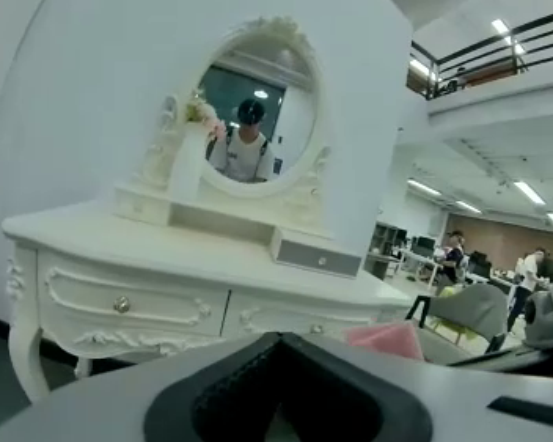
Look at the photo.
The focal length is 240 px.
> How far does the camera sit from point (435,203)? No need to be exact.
Around 206 inches.
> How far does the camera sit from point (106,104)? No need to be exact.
Around 25 inches.
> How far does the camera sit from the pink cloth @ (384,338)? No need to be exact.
Around 6 inches.
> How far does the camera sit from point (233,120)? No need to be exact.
Around 32 inches.
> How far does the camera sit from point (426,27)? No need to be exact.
Around 121 inches.
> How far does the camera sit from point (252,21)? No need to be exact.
Around 27 inches.
